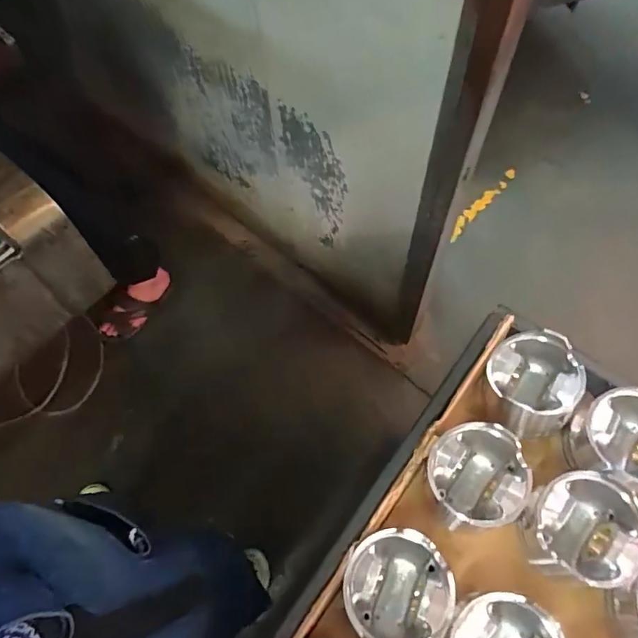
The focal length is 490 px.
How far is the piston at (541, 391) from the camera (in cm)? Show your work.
Endpoints: (535, 330), (535, 438)
Actual span ≈ 13.9 cm
Span in pixels = 438 - 330 = 108 px
Depth = focal length × actual span / span in pixels = 490 × 13.9 / 108 = 63.1 cm
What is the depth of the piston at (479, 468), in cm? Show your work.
Endpoints: (479, 421), (479, 527)
Actual span ≈ 12.6 cm
Span in pixels = 527 - 421 = 106 px
Depth = focal length × actual span / span in pixels = 490 × 12.6 / 106 = 58.2 cm
